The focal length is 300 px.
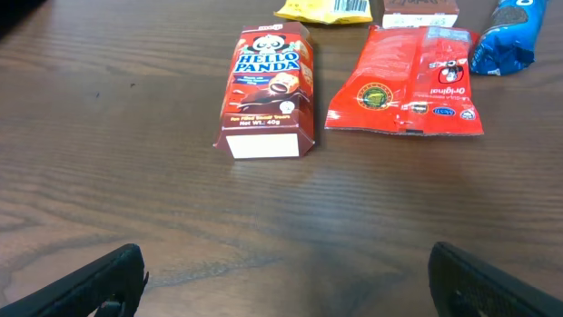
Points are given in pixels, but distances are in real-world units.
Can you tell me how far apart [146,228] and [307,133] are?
0.141 m

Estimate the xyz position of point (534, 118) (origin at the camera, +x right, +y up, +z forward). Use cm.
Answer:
(21.7, 3.4, 25.0)

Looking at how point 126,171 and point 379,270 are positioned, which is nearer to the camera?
point 379,270

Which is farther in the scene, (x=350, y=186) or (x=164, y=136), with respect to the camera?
(x=164, y=136)

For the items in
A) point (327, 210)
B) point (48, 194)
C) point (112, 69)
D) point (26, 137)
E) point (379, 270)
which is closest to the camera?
point (379, 270)

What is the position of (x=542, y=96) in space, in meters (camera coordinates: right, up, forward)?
(0.235, 0.056, 0.263)

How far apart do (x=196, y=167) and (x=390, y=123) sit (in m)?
0.162

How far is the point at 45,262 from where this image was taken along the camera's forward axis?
0.213 m

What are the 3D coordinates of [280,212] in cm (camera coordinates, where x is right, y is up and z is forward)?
(-0.1, -4.0, 22.1)

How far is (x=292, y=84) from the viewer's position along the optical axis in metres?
0.230

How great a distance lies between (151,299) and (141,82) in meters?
0.226

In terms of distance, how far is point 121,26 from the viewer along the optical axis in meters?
0.389

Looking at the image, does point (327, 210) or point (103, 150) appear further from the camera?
point (103, 150)

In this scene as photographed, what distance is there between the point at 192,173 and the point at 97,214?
3.12 inches

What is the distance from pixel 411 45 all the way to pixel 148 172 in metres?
0.254

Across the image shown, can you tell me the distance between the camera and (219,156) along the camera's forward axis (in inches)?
10.01

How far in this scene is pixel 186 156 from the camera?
0.257m

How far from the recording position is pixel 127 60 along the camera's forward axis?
1.127ft

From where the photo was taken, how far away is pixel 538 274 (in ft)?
0.598

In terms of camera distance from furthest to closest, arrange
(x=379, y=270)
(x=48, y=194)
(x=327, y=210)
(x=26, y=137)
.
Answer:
(x=26, y=137)
(x=48, y=194)
(x=327, y=210)
(x=379, y=270)

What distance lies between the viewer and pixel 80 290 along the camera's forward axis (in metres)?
0.067

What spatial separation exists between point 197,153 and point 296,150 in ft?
0.292

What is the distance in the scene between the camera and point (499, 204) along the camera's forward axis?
0.210 meters
